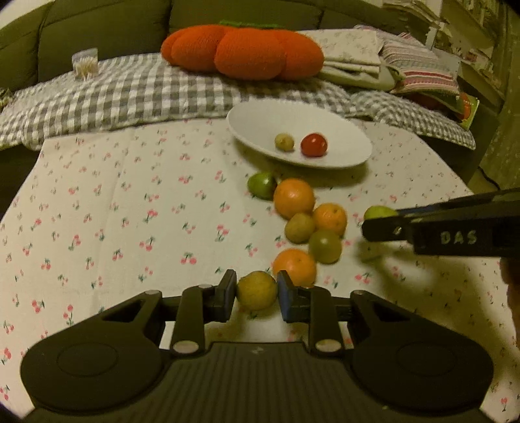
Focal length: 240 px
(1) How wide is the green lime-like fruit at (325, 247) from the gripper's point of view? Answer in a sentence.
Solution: Width-wise, the green lime-like fruit at (325, 247) comes in at 30 mm.
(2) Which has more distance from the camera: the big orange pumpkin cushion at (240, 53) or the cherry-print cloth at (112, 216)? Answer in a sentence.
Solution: Comparing how far the cherry-print cloth at (112, 216) and the big orange pumpkin cushion at (240, 53) are from the camera, the farther is the big orange pumpkin cushion.
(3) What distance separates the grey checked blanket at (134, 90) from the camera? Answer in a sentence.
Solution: The distance from the camera to the grey checked blanket at (134, 90) comes out to 341 mm.
